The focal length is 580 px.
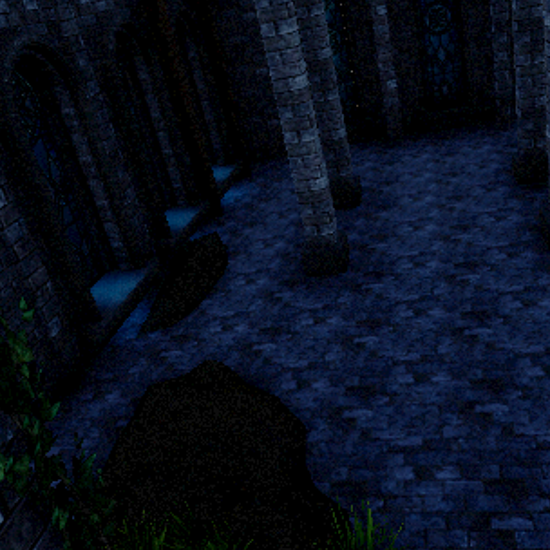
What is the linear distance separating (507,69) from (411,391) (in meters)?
11.5

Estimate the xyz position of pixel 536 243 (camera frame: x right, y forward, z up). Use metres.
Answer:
(4.33, 9.38, 0.54)

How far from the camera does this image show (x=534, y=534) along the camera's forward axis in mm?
4978

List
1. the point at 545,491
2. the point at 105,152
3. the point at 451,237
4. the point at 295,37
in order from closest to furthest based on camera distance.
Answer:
the point at 545,491 → the point at 295,37 → the point at 105,152 → the point at 451,237

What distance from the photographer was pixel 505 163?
12908 millimetres

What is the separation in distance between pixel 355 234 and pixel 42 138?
19.1 ft

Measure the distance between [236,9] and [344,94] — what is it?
12.6 feet

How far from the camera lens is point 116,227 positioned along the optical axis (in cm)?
1015

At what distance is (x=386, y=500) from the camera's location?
5.66 meters

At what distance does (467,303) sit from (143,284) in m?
5.43

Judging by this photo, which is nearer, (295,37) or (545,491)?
(545,491)

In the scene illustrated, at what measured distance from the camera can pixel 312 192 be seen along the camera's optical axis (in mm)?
9435

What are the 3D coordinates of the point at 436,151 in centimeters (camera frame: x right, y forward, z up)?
(424, 1480, 326)

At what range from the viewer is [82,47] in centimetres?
962

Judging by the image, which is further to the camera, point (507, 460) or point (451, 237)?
point (451, 237)

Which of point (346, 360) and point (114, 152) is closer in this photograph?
point (346, 360)

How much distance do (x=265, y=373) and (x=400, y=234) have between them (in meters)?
4.40

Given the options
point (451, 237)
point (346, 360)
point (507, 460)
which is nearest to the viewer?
point (507, 460)

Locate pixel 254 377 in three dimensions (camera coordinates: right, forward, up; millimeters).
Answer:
(-268, 7930, -1368)

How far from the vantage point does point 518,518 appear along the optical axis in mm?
5151

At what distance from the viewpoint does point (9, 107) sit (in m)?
7.63

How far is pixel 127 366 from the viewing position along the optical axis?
8920 mm

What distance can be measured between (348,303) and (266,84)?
9.68 metres
